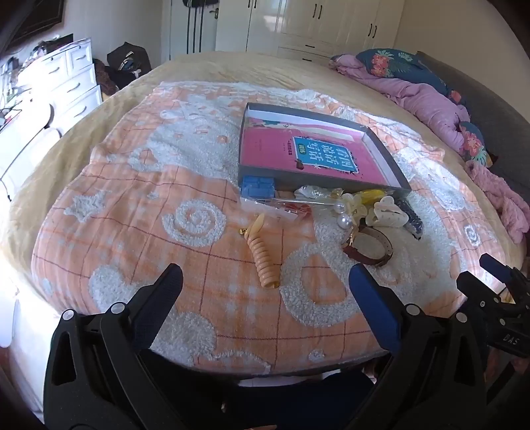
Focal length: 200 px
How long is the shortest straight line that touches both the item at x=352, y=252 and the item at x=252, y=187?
0.105 m
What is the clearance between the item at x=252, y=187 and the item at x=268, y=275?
0.040 m
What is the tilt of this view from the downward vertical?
39°
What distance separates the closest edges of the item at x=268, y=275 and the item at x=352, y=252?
0.090 m
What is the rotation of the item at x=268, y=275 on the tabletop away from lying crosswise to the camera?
75°
